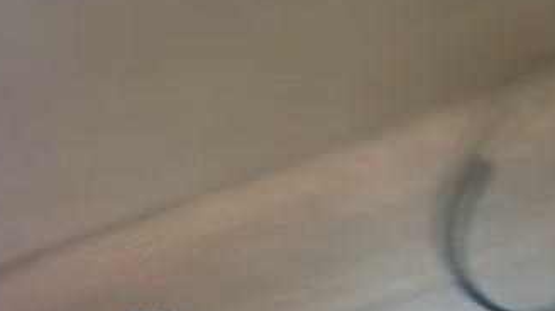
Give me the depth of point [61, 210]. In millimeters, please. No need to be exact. around 613 millimetres
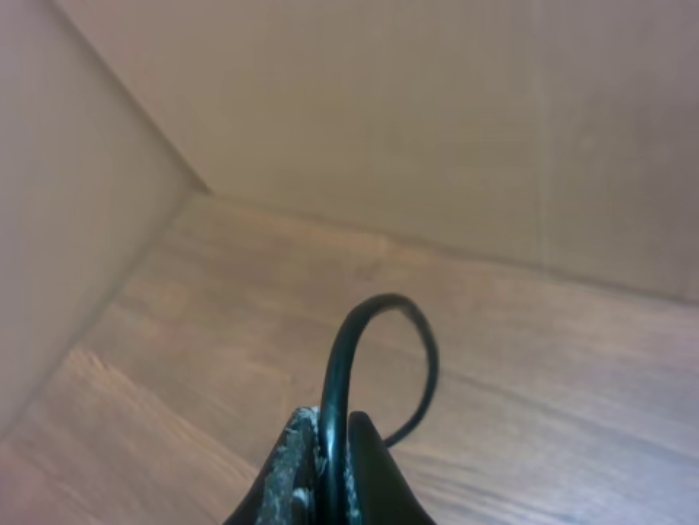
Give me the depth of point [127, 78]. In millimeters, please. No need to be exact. around 749 millimetres
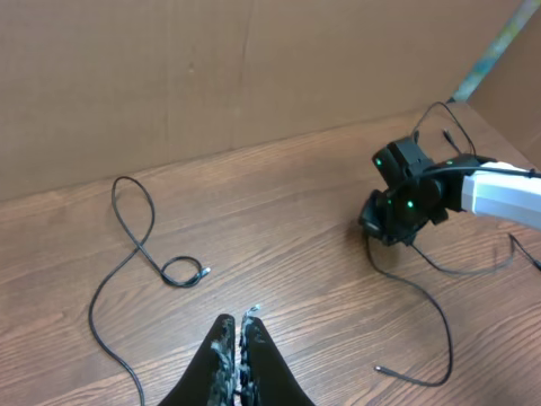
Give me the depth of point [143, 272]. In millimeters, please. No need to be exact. around 631 millimetres
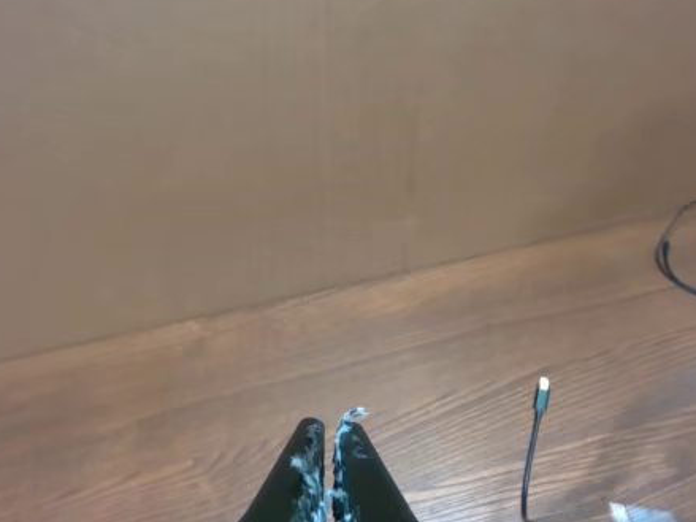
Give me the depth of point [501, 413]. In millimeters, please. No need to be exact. around 724 millimetres
